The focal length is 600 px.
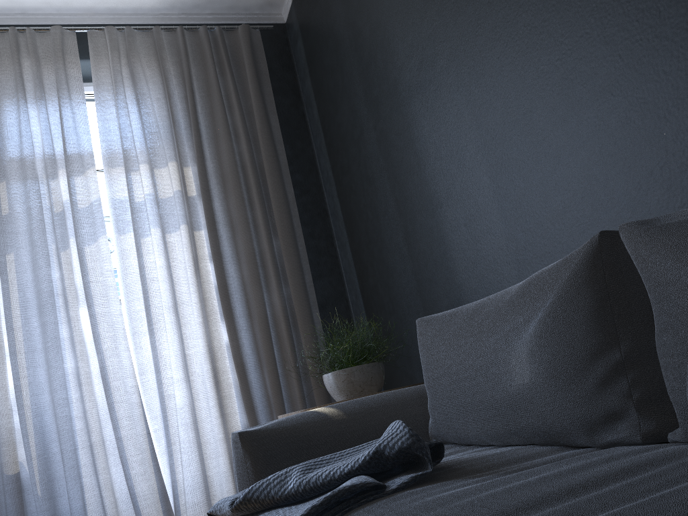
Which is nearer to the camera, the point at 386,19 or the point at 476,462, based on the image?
the point at 476,462

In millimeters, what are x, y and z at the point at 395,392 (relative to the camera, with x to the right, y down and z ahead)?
(164, 397, 1897)

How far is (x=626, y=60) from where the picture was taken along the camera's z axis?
134 centimetres

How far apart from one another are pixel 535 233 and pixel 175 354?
182 cm

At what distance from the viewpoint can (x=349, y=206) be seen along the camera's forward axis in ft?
10.3

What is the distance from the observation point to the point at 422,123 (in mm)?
2265

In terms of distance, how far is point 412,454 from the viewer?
115 centimetres

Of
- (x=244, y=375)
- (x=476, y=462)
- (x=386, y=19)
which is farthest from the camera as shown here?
(x=244, y=375)

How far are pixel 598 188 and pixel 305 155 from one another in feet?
7.41

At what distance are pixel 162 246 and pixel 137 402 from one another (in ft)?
2.49

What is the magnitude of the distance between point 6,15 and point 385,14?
2159 millimetres

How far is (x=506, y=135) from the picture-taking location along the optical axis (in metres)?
1.79

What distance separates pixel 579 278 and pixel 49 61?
2.96 m

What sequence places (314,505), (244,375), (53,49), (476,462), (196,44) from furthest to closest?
1. (196,44)
2. (53,49)
3. (244,375)
4. (476,462)
5. (314,505)

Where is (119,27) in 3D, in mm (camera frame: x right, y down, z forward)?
(-1205, -1288, 3193)

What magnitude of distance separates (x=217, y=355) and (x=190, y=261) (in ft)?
1.63

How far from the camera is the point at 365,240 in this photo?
9.81ft

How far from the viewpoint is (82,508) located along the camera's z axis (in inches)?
97.5

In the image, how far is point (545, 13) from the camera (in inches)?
61.7

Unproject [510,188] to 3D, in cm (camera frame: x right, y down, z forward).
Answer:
(51, -24, 181)

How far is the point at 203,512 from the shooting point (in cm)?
267

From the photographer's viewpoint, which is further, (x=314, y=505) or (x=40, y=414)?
(x=40, y=414)

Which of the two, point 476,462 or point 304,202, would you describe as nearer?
point 476,462
